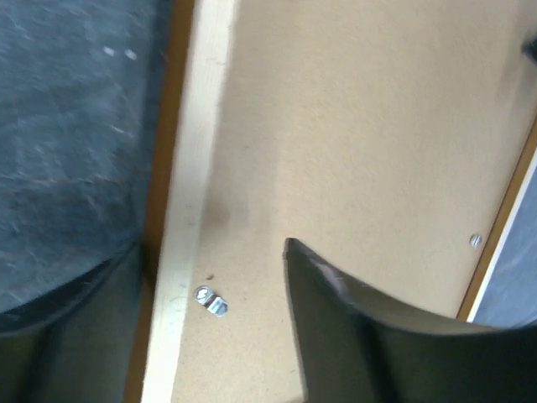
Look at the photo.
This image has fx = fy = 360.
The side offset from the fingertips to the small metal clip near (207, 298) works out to 3 millimeters to the left.
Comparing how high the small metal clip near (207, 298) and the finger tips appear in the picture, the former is lower.
